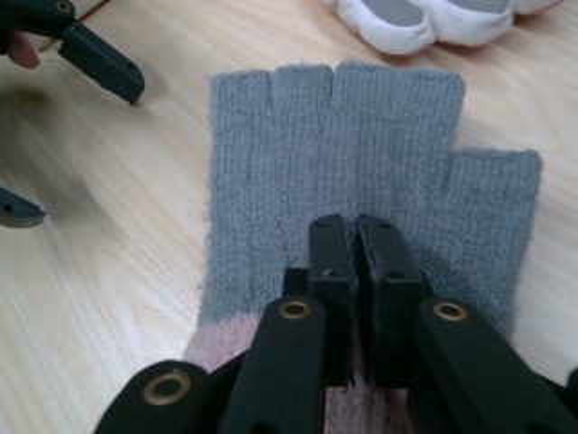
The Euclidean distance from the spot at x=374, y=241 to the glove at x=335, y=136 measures 5.8 centimeters.
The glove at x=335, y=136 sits 13.5 centimeters from the camera.
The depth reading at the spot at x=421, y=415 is 6.5 centimeters.
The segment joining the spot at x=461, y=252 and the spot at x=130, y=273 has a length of 13.7 centimeters.
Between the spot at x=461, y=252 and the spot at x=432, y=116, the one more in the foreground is the spot at x=461, y=252.
